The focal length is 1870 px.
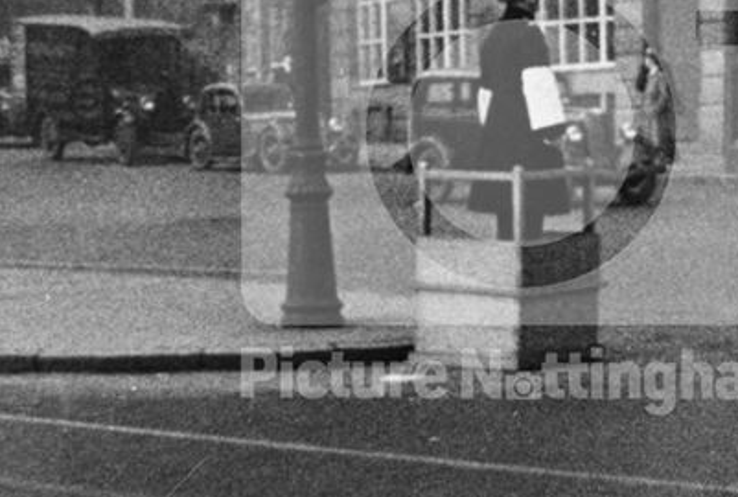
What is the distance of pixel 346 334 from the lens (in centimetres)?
1083

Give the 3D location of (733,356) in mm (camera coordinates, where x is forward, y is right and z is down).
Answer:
(10311, 2021, 600)

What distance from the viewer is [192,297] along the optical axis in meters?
12.8

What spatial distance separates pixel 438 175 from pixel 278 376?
1360 millimetres

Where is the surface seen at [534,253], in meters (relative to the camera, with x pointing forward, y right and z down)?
(9.78, 0.87, 0.02)

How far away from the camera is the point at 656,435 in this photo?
319 inches

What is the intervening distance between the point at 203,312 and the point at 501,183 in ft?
9.35

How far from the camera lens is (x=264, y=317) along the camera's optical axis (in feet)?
38.3

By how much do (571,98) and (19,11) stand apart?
19.6m

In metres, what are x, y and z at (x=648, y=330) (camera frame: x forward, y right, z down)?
(11.41, 1.71, 0.50)

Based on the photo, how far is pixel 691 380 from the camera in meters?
9.62

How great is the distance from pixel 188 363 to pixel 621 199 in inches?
458

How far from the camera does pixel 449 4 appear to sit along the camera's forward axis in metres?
31.3

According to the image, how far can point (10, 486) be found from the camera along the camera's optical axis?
732 centimetres

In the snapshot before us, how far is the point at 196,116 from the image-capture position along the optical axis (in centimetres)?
3255

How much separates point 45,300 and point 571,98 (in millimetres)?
12037

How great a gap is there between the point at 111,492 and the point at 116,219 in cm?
1422

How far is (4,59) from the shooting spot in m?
46.0
